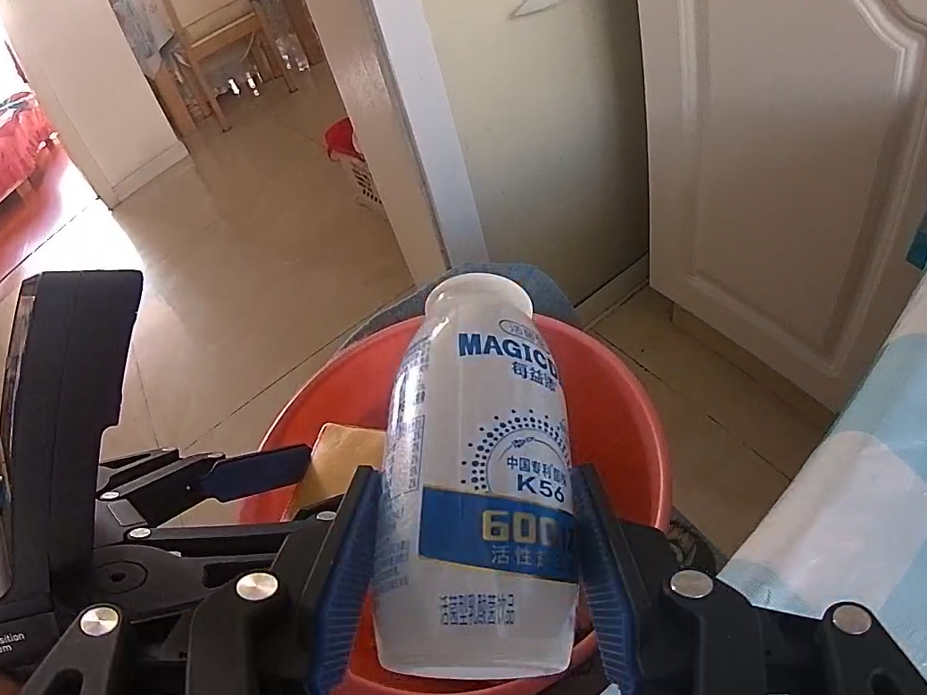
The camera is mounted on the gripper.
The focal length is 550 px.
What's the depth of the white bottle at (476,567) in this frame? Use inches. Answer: Close to 3.7 inches.
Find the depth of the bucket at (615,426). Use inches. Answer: 11.4 inches, roughly.
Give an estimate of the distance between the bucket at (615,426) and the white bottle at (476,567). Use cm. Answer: Approximately 21.0 centimetres.
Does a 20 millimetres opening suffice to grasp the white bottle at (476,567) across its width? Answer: No.
